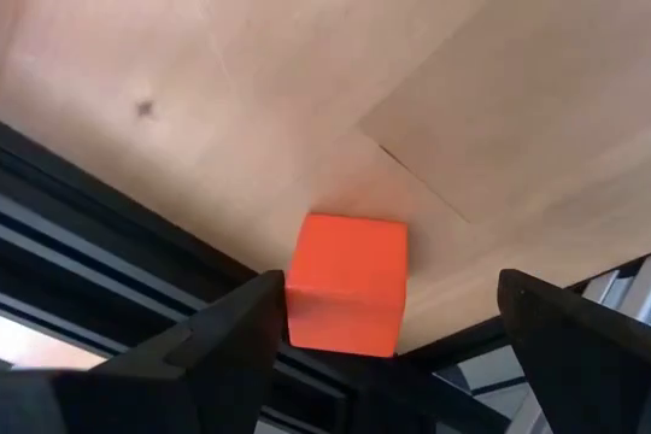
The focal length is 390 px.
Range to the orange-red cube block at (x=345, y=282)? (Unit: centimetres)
Somewhere near 10.5 cm.
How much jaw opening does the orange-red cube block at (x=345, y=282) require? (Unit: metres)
It measures about 0.031 m.
